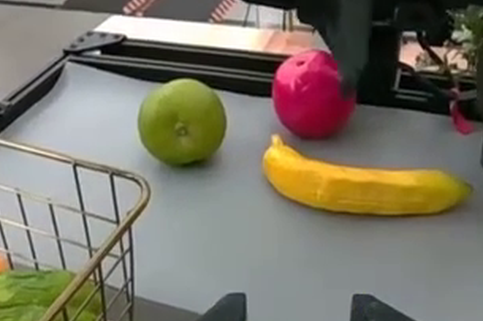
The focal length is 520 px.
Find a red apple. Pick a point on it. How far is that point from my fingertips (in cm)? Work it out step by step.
Where the fingertips would meet: pixel (300, 315), depth: about 11.0 cm
Red apple: pixel (312, 94), depth: about 47.3 cm
Forward = object depth - fingertip depth = 47.3 - 11.0 = 36.3 cm
Right of the fingertips: about 4.5 cm
Down from the fingertips: about -14.1 cm
Distance = sqrt(forward^2 + right^2 + down^2) = sqrt(36.3^2 + 4.5^2 + (-14.1)^2) = 39.2 cm
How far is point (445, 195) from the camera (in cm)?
41.1
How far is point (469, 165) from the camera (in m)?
0.471
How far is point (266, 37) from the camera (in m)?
0.675
